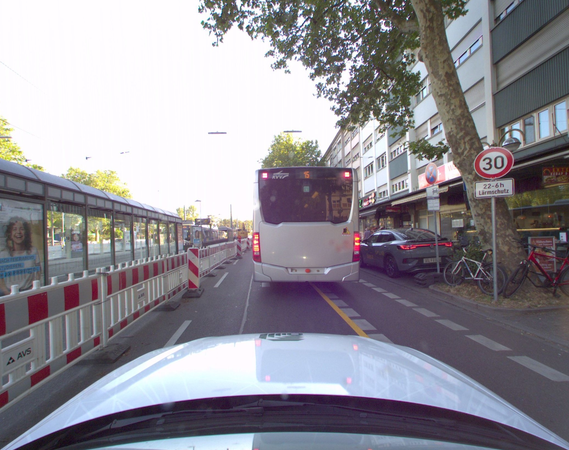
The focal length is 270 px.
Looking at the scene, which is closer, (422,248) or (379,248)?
(422,248)

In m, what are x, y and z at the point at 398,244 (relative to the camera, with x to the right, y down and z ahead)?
(3.60, 0.62, 8.59)

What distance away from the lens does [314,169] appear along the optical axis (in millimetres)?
6323

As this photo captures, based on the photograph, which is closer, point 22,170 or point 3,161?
point 3,161

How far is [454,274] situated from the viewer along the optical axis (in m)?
6.80

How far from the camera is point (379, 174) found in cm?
2596

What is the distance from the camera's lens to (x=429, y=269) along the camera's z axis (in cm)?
827

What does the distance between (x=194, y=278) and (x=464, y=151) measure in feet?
22.6

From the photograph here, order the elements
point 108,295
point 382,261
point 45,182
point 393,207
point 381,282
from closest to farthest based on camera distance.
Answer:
point 108,295 < point 45,182 < point 381,282 < point 382,261 < point 393,207

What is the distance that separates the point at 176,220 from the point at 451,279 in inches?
540

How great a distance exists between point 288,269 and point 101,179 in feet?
221

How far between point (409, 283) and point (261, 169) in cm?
527

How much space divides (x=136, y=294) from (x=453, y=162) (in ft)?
22.9

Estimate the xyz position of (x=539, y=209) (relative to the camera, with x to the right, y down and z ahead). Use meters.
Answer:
(15.36, -0.94, 16.58)

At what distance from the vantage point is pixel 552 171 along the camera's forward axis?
851 cm

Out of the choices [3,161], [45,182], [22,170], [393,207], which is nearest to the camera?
[3,161]

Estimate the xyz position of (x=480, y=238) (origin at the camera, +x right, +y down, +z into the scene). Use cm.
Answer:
(434, 30, 604)

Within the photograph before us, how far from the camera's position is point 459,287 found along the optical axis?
640cm

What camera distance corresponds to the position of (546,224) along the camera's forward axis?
16368 millimetres

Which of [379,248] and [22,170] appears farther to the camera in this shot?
[379,248]

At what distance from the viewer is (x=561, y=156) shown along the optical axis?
782 cm

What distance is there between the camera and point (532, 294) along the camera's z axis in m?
5.41

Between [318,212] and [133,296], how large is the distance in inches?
158
